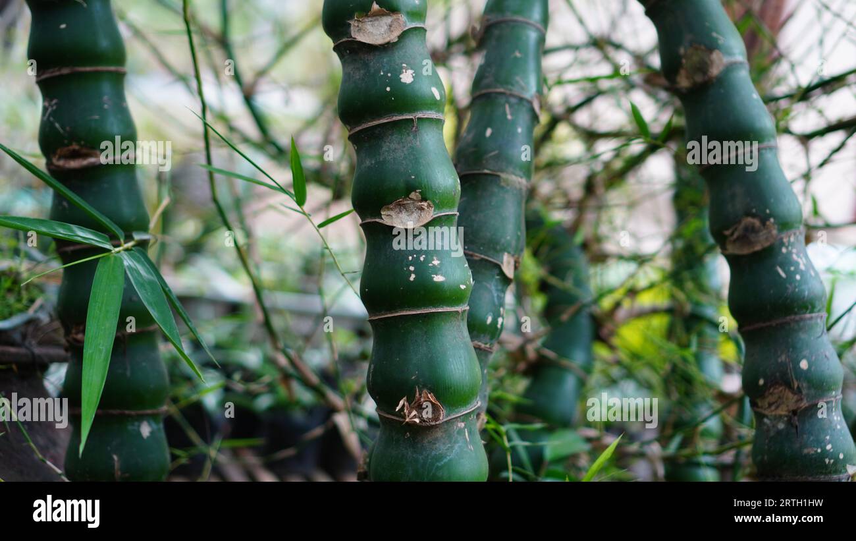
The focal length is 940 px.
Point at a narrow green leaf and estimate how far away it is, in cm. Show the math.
Pixel: (100, 337)
Opposite edges: (81, 454), (112, 255)
Span in pixels = √((112 - 81)² + (454 - 255)²) = 201 px
Physical span ≈ 11.5 cm
Depth = focal length · physical span / span in pixels = 940 · 11.5 / 201 = 53.8 cm
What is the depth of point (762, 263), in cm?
62.0
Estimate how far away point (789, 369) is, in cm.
60.6
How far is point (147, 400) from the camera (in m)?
0.653
